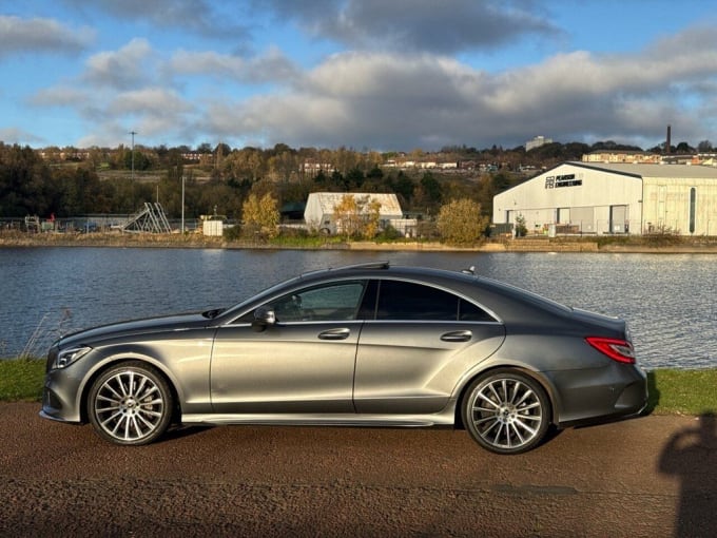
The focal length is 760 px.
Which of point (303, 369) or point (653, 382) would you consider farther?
point (653, 382)

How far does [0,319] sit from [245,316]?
2062 cm

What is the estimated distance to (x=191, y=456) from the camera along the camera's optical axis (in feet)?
21.1

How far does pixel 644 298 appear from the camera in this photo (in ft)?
112

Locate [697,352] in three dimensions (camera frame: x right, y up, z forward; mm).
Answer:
(8295, -2051, 18562)

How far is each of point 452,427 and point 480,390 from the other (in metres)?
0.41

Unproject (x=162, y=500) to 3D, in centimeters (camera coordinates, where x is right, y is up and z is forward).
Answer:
(-139, -164, 539)

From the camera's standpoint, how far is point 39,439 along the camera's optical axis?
691cm

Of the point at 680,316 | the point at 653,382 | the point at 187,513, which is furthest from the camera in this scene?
the point at 680,316

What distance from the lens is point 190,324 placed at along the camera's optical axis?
22.9 ft

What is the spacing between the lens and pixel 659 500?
17.7 feet

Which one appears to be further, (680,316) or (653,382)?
(680,316)

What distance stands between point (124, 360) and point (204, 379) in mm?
759

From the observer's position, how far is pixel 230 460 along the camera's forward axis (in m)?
6.32

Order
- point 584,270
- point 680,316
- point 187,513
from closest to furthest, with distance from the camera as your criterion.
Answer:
point 187,513 → point 680,316 → point 584,270

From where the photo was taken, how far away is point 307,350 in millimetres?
6715

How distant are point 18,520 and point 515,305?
14.2 feet

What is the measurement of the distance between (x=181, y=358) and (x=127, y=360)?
1.69 feet

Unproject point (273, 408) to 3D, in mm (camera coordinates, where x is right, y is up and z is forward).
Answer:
(-753, -1240, 6730)

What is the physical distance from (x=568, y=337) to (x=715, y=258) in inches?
2971

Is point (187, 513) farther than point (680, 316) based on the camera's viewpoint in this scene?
No

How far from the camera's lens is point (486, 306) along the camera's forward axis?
6.85 metres

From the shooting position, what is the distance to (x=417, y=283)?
6.96 m
